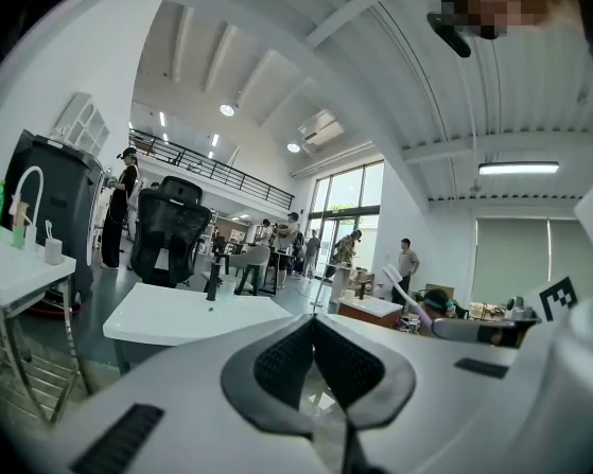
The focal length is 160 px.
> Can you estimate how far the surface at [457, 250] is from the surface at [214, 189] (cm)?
About 707.2 centimetres.
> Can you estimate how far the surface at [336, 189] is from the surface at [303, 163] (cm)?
About 218.0 centimetres.
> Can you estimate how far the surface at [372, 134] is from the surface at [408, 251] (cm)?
About 277.0 centimetres.
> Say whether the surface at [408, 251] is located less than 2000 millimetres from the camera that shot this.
No.
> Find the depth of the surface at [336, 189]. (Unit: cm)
Looks like 575.8 centimetres.
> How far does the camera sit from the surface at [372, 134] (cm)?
Somewhere near 153.2 centimetres.
